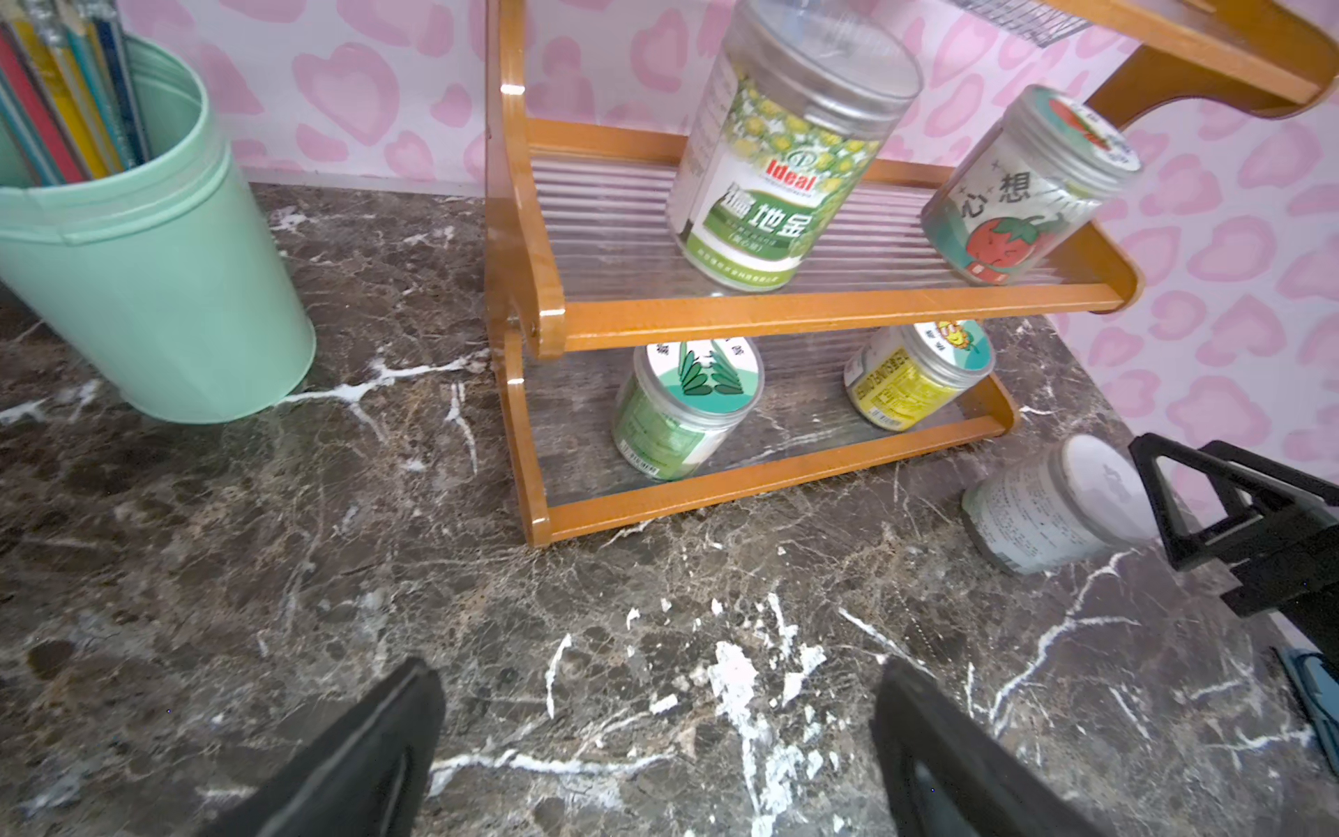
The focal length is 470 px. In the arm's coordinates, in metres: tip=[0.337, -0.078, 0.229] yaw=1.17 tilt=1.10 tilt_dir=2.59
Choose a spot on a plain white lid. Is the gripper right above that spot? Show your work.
Plain white lid: at (1104, 480)
Going straight down, the gripper lands at: (552, 736)
Gap right in the image ≈ 0.391 m
Gap up in the image ≈ 0.154 m
Image right, in the arm's axes = (cos(yaw), sin(yaw)) = (cos(1.17), sin(1.17)) = (0.390, 0.921)
Image up, in the arm's axes = (-sin(yaw), cos(yaw)) = (-0.921, 0.390)
Move = gap right × image right + gap up × image up = 0.391 × (0.390, 0.921) + 0.154 × (-0.921, 0.390) = (0.011, 0.420) m
Goal = tip + move = (0.337, -0.078) + (0.011, 0.420) = (0.348, 0.342) m
Length of the move = √(0.011² + 0.420²) = 0.420 m
Lined up (within 0.02 m)? 0.420 ≥ 0.02, so no
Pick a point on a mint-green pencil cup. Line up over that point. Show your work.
Mint-green pencil cup: at (137, 257)
Going straight down, the gripper lands at: (552, 736)
Gap right in the image ≈ -0.206 m
Gap up in the image ≈ 0.153 m
Image right, in the arm's axes = (cos(yaw), sin(yaw)) = (cos(1.17), sin(1.17)) = (0.390, 0.921)
Image up, in the arm's axes = (-sin(yaw), cos(yaw)) = (-0.921, 0.390)
Move = gap right × image right + gap up × image up = -0.206 × (0.390, 0.921) + 0.153 × (-0.921, 0.390) = (-0.221, -0.130) m
Goal = tip + move = (0.337, -0.078) + (-0.221, -0.130) = (0.116, -0.208) m
Length of the move = √((-0.221)² + (-0.130)²) = 0.256 m
Lined up already (within 0.02 m)? 0.256 ≥ 0.02, so no
